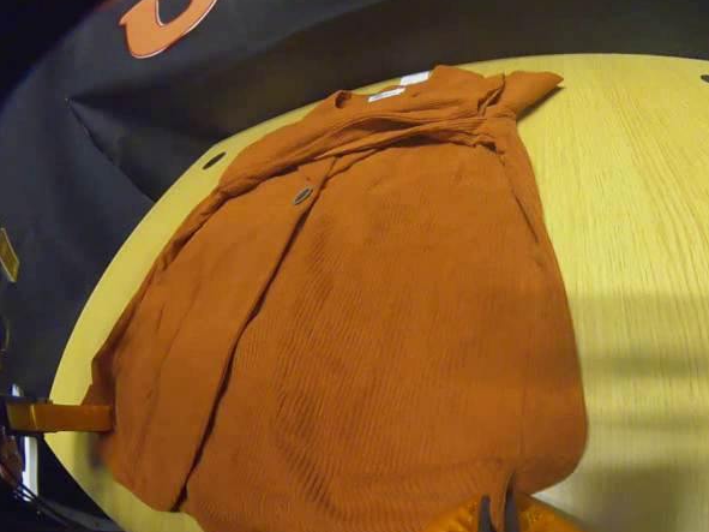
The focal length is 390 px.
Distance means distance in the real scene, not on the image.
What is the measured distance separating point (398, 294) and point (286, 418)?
94mm

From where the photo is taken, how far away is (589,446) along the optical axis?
10.8 centimetres

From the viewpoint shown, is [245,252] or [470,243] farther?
[245,252]

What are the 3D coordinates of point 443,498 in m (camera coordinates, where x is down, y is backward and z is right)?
(0.099, -0.118, 0.027)

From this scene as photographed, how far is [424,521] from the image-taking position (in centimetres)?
11.4

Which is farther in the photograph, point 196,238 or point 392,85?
point 392,85

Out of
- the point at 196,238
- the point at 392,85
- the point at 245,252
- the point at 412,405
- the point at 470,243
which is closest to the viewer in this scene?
the point at 412,405

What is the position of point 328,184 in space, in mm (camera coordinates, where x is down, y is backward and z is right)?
(-81, -336, -27)

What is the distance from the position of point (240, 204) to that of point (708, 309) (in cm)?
41.4

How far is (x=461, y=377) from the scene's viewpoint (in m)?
0.155

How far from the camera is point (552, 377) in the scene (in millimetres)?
135

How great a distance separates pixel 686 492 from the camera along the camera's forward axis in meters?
0.074

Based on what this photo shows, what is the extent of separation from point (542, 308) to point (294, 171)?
31.6 centimetres

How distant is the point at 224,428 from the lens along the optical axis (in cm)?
19.6

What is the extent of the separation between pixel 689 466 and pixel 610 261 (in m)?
0.122

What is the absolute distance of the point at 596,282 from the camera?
0.159 meters

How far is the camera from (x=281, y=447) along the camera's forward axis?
167mm

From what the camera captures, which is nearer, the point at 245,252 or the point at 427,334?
the point at 427,334

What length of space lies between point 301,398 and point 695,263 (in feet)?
0.714

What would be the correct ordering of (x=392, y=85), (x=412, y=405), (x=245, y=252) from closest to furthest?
1. (x=412, y=405)
2. (x=245, y=252)
3. (x=392, y=85)

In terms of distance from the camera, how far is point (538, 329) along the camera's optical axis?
0.155 metres

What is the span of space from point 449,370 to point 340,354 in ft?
0.194

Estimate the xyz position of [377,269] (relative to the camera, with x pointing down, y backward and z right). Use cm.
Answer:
(0.2, -22.6, 1.3)
